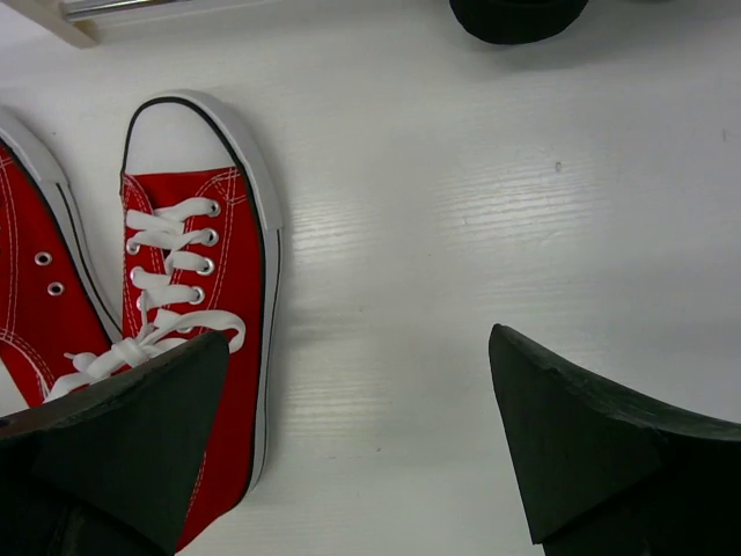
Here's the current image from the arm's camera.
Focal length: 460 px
Treating the image as a 2D array with row 0 at the bottom, is the red sneaker at 54,313 in a higher-numbered row than the white rubber sole at 29,150?
Answer: no
Taking x to grow rightward, would the offset dx = x_centre - x_object for the red sneaker at 54,313 be negative or positive?
Answer: positive
Relative to the white rubber sole at 29,150, is steering to the right a move away from or toward it?
Answer: away from
Could the gripper sweep through the whole left half of the photo and hit the white rubber sole at 29,150?
Answer: yes
Would a person facing the camera need to reach to their left to get the red sneaker at 54,313?
Answer: no
